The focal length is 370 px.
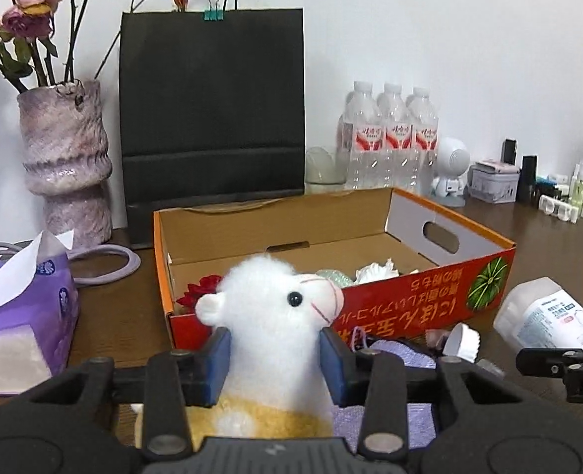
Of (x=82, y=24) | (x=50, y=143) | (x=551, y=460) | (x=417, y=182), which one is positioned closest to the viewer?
(x=551, y=460)

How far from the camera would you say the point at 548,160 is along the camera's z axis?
0.850 m

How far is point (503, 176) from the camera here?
70.9 cm

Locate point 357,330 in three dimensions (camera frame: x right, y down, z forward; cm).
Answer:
(5.0, 7.1, 27.4)

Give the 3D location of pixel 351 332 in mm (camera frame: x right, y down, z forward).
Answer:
(45, 71, 272)

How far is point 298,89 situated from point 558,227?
0.554m

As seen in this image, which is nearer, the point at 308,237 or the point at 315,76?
the point at 308,237

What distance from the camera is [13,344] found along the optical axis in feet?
0.652

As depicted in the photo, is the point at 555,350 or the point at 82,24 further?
the point at 82,24

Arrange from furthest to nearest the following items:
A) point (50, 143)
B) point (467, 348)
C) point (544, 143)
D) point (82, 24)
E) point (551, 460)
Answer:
point (544, 143)
point (82, 24)
point (50, 143)
point (467, 348)
point (551, 460)

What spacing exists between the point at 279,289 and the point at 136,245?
388 millimetres

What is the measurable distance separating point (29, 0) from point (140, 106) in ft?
0.680

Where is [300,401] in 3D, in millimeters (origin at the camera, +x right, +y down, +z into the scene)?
(4, 60, 126)

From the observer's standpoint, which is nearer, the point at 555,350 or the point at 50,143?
the point at 555,350

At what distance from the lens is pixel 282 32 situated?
17.64 inches

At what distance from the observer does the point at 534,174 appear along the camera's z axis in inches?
27.72

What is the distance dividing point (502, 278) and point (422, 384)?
0.973 ft

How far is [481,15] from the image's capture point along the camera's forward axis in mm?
636

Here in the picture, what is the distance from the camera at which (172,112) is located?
448 millimetres

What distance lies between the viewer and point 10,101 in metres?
0.447

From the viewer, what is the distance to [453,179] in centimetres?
69.3

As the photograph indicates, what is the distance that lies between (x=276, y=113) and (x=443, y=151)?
14.16 inches

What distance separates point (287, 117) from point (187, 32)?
18.2 centimetres
